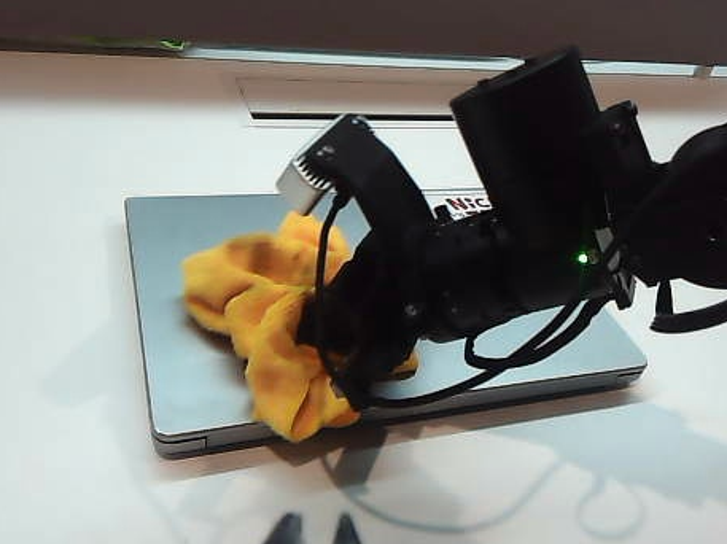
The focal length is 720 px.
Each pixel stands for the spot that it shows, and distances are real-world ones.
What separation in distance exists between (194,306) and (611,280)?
246mm

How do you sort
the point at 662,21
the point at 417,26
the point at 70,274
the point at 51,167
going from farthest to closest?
1. the point at 662,21
2. the point at 417,26
3. the point at 51,167
4. the point at 70,274

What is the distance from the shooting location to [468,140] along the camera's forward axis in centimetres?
33.6

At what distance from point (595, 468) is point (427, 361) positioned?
0.12m

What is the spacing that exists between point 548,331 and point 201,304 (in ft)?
0.69

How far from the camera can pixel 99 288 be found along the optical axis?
486mm

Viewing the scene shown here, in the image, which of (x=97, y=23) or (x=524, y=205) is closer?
(x=524, y=205)

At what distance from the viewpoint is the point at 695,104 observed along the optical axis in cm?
94.7

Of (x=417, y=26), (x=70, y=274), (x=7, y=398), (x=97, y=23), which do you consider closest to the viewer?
(x=7, y=398)

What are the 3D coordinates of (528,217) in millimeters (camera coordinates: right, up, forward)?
(75, 25, 326)

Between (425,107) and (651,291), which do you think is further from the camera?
(425,107)

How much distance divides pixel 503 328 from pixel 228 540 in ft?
0.74

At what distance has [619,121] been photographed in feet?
1.02

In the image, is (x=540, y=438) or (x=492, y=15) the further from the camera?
(x=492, y=15)

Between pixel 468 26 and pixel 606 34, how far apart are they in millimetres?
203

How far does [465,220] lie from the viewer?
37.2 cm

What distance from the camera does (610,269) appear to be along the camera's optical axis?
1.046 feet

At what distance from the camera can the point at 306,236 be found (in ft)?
1.57

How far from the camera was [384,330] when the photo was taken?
1.202ft

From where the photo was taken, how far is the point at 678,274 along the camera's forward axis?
0.980ft

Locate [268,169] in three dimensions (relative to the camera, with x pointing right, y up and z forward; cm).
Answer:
(-8.5, 9.1, 64.1)

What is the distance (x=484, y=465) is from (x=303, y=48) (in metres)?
0.56

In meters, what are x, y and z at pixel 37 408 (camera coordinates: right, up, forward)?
(-0.178, -0.074, 0.406)
